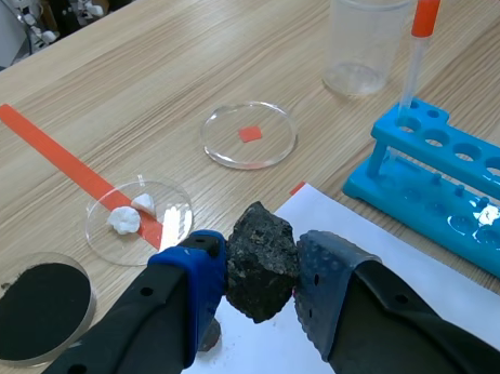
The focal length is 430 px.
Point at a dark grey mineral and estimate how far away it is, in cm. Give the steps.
Pixel: (263, 254)
Edges: (227, 262), (296, 263)
Span in pixels = sqrt((296 - 227)**2 + (263 - 262)**2) = 69 px
Physical span ~ 2.2 cm
Depth = focal length * physical span / span in pixels = 430 * 2.2 / 69 = 13.7 cm
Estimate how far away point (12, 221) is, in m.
0.358
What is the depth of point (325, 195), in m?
0.356
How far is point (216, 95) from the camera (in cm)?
44.3
